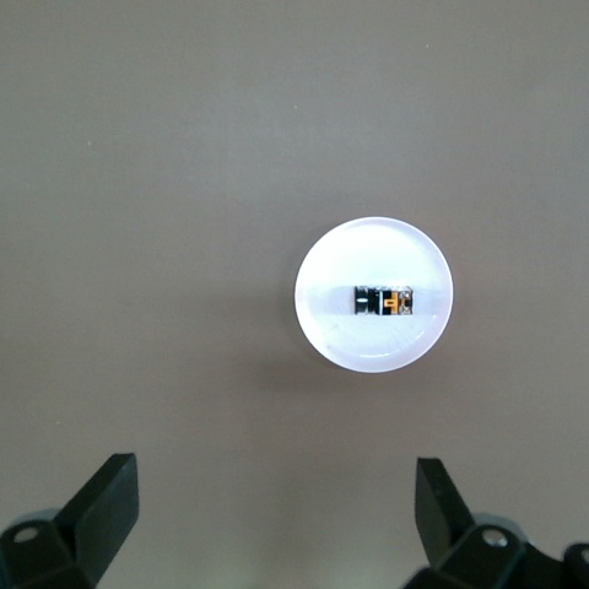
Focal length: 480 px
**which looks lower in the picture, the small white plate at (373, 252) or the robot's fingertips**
the robot's fingertips

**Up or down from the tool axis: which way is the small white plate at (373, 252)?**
up

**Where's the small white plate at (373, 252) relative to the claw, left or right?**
right

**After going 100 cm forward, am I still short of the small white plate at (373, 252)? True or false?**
false

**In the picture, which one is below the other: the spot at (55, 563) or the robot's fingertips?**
the spot at (55, 563)

